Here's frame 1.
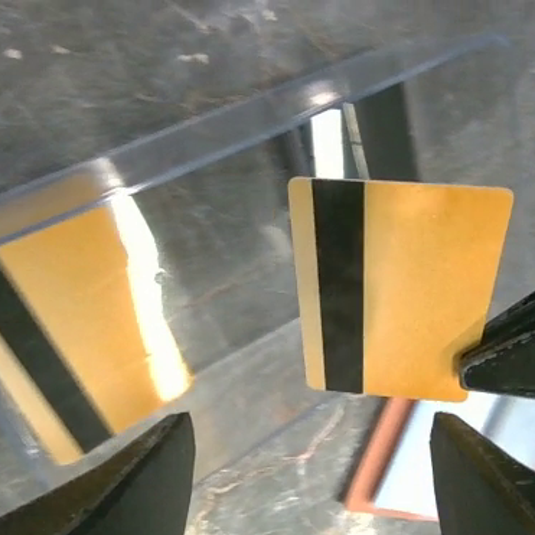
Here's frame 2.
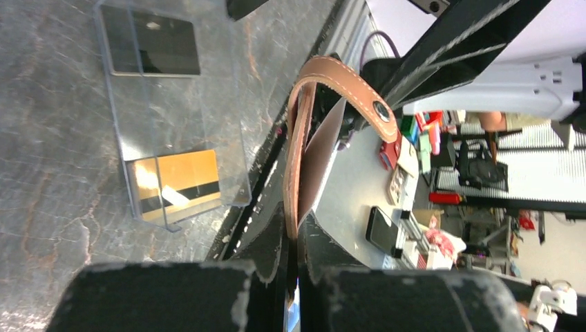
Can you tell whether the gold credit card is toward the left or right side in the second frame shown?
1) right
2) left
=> 2
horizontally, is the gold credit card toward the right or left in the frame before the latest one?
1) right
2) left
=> 1
